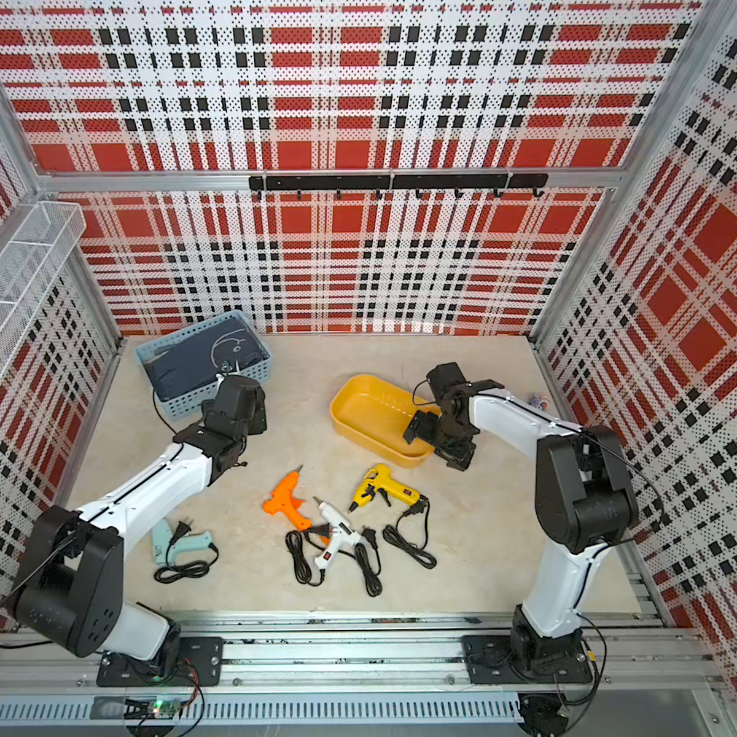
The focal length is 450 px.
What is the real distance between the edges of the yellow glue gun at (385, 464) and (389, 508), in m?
0.09
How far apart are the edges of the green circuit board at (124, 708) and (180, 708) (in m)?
0.11
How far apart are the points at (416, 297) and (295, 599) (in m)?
0.80
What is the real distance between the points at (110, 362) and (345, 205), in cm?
75.9
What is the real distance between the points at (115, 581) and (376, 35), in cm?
88.0
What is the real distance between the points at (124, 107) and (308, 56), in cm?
34.4
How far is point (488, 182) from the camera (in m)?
0.91
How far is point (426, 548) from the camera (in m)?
0.86
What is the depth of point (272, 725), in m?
0.70
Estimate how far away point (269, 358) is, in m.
1.09
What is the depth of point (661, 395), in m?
0.85
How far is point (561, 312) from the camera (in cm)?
116.1
